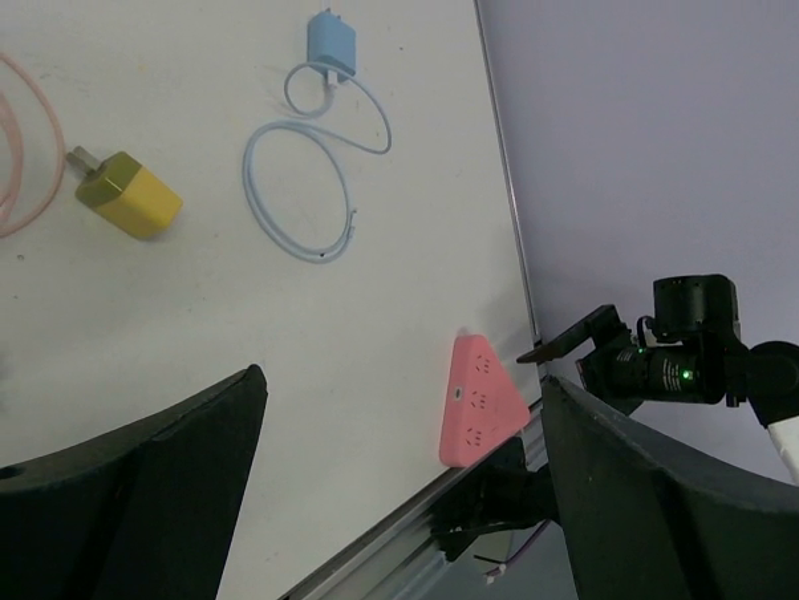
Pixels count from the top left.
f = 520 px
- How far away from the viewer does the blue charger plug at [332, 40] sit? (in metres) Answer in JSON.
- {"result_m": 0.461}
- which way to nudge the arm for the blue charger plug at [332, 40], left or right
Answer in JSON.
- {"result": "left"}
